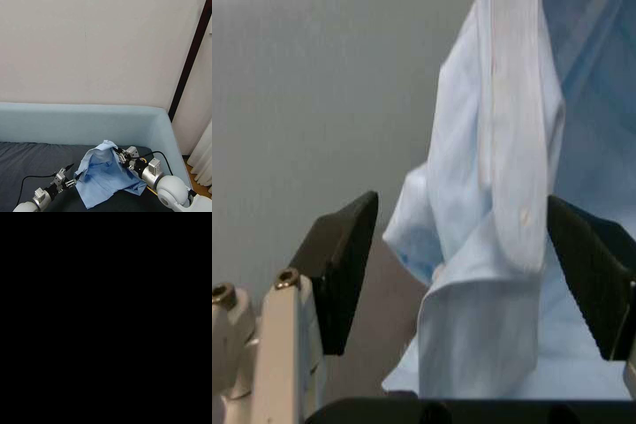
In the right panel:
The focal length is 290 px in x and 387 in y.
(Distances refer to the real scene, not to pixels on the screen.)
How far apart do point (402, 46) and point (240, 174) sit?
1.076 ft

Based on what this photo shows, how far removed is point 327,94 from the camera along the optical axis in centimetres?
49.9

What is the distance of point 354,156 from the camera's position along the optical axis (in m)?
0.549

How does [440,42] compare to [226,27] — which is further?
[440,42]

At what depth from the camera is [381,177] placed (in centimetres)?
58.9

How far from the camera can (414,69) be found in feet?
1.882

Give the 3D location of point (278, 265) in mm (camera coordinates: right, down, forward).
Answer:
(-260, 72, 518)

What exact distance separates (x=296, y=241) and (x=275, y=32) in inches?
10.23

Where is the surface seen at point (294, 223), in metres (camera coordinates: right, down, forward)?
(-0.233, 0.015, 0.519)

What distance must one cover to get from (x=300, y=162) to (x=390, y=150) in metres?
0.170

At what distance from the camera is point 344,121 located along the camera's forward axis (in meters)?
0.525

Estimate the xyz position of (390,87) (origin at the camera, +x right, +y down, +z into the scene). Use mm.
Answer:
(-64, -181, 556)

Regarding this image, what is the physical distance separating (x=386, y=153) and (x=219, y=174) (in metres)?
0.278

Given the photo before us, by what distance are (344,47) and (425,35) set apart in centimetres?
16.6

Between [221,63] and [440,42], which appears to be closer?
[221,63]

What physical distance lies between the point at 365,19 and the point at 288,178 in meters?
0.248

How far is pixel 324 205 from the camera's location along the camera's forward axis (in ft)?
1.762

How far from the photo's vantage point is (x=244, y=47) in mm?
429

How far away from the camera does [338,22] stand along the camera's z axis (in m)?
0.484

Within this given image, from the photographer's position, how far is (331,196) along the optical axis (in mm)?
541
